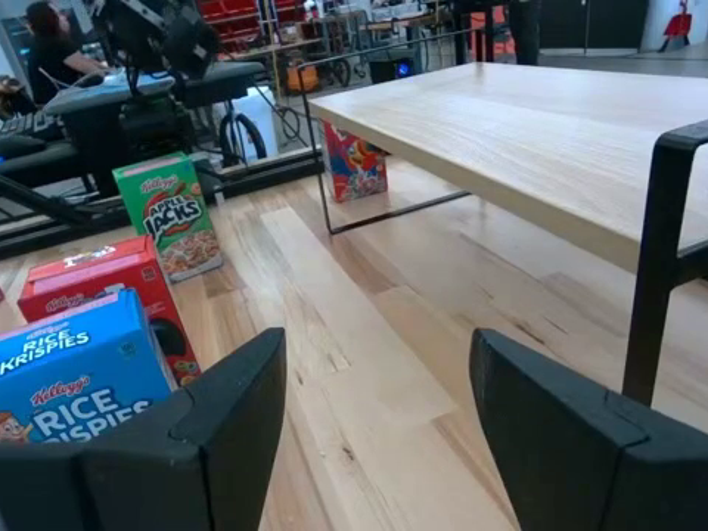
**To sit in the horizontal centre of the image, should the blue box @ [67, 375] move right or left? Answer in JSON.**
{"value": "right"}

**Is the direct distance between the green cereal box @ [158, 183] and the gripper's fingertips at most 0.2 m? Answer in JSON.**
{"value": false}

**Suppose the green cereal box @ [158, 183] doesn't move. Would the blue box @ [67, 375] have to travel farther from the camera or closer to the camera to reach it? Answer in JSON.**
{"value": "farther"}

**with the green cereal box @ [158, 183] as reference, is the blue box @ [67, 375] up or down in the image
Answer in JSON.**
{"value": "down"}

